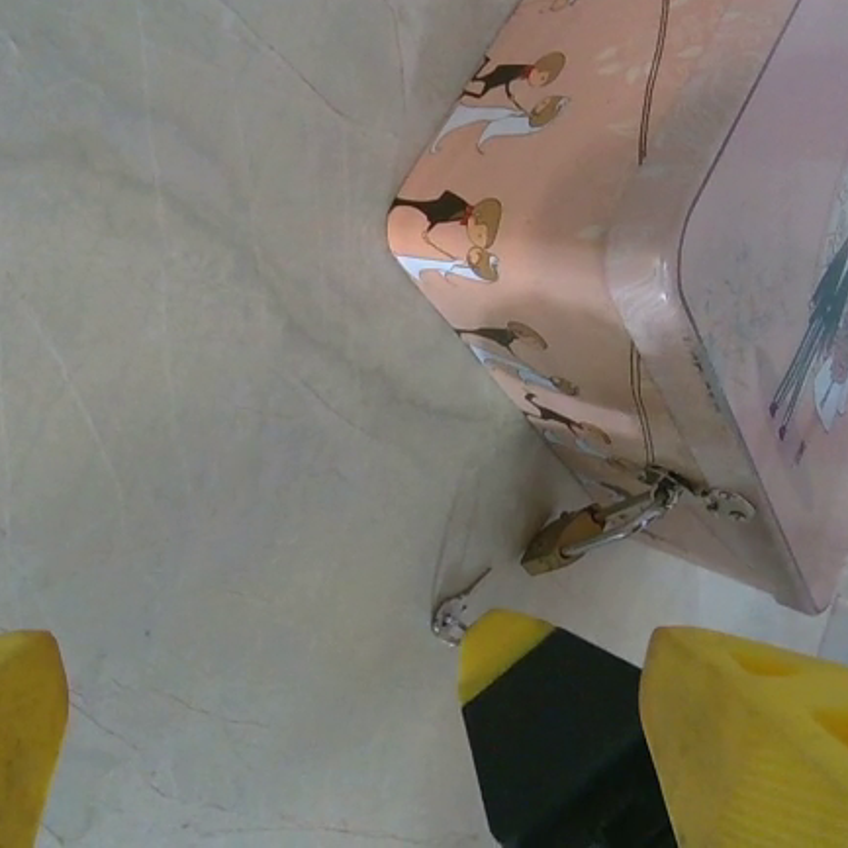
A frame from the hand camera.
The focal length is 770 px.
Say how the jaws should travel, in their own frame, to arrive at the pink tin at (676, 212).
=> 0.067 m right, then 0.034 m up, then 0.088 m forward
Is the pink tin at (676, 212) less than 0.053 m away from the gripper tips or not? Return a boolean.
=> False
